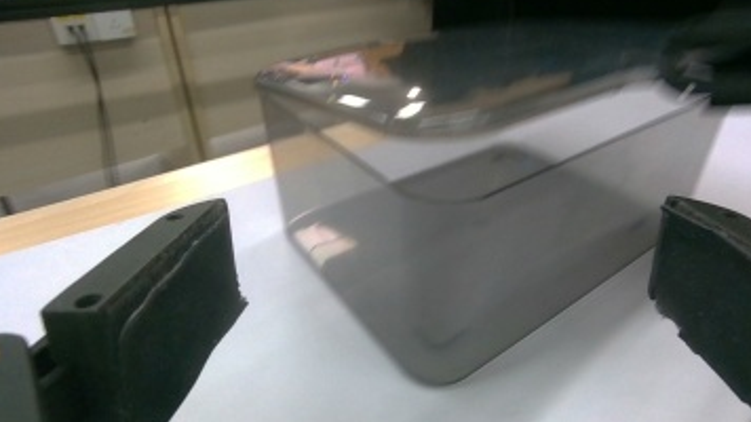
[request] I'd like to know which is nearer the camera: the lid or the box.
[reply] The lid
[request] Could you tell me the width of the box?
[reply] 245 mm
